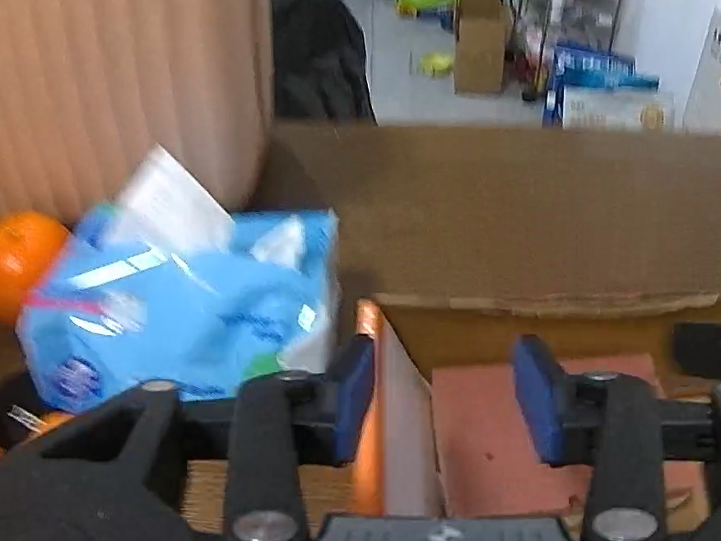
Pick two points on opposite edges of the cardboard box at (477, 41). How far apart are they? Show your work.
Real span ≈ 16.4 cm
Edges: (456, 41), (505, 43)
Apparent span = √((505 − 456)² + (43 − 41)²) = 49 px
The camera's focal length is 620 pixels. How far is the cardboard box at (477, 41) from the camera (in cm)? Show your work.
Distance = focal length × real span / apparent span = 620 × 16.4 / 49 = 207.5 cm
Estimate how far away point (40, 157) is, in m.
0.288
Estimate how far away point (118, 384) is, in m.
0.222
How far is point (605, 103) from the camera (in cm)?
155.6
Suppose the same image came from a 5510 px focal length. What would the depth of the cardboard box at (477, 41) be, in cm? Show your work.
Distance = focal length × real span / apparent span = 5510 × 16.4 / 49 = 1844.2 cm
